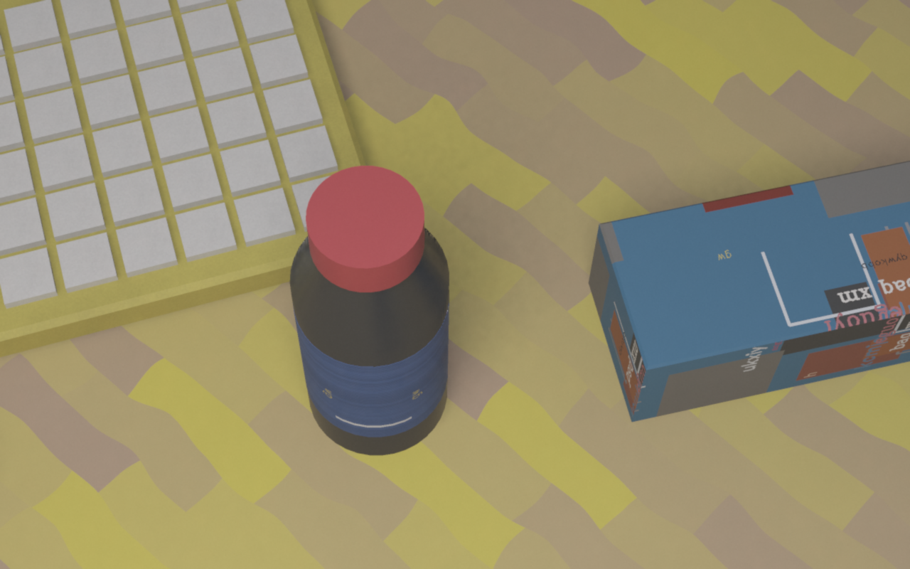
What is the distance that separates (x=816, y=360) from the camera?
49.7cm

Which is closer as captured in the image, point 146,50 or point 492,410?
point 492,410

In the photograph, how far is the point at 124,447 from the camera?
0.500 m

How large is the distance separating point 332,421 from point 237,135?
106 millimetres

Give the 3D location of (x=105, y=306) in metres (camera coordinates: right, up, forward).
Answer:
(-0.108, -0.007, 0.507)

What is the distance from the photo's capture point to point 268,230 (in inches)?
20.34

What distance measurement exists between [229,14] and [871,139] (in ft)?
0.727

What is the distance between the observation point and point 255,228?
20.35 inches

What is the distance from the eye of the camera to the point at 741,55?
571 mm

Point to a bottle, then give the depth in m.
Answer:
(372, 312), 0.425 m

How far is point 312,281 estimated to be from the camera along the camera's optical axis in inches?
16.85

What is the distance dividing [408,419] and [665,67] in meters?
0.168

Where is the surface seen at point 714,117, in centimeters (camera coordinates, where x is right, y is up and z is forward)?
(8.8, 5.7, 55.9)

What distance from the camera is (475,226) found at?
53.8 centimetres

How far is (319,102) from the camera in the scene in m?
0.543

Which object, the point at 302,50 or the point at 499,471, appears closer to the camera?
the point at 499,471

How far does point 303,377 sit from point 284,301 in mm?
28
